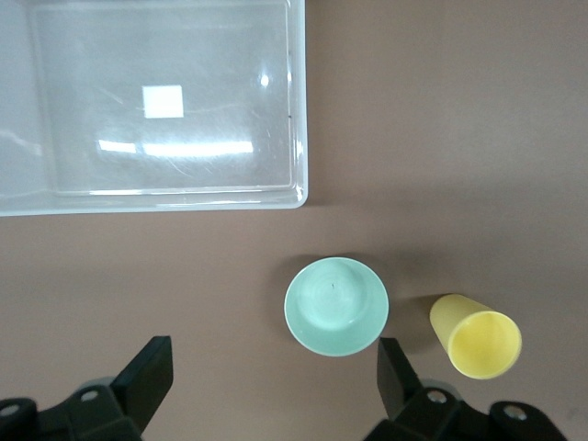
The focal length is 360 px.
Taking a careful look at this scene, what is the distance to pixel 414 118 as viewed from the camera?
419 millimetres

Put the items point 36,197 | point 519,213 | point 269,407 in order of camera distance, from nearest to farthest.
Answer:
point 36,197 < point 519,213 < point 269,407

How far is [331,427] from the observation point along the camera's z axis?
18.98 inches

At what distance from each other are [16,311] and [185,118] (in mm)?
330

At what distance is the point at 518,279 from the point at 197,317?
1.354 feet

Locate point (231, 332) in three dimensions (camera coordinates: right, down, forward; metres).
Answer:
(-0.084, 0.139, 0.459)

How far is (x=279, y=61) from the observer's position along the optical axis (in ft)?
1.34

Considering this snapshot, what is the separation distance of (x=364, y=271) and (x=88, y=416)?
1.177 feet

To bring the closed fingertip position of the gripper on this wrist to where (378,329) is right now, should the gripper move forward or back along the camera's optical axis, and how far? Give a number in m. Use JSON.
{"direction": "forward", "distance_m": 0.249}

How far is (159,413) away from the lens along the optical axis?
0.48 metres

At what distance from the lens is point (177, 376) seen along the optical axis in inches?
18.43

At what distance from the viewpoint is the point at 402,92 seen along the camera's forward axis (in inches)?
16.31

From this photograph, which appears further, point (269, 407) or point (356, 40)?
point (269, 407)

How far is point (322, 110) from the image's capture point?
16.43 inches

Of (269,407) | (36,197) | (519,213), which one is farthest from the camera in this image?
(269,407)

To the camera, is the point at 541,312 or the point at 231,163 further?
the point at 541,312

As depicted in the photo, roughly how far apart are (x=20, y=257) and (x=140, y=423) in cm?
43.6

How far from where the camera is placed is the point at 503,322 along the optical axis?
387 millimetres

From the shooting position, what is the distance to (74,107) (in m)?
0.41

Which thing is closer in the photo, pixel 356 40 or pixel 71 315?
pixel 356 40

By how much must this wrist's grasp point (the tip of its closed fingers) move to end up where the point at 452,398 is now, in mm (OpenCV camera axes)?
(56, -11, -60)

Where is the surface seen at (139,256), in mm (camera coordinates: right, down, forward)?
(-197, 40, 443)

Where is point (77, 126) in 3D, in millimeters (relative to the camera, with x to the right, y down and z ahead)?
(-260, -116, 418)

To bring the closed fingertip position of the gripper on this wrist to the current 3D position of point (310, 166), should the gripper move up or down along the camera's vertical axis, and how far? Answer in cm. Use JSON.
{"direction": "up", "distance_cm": 13.1}

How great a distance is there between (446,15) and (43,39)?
460mm

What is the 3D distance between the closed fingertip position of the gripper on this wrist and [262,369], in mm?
332

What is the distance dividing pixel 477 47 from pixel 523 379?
16.87 inches
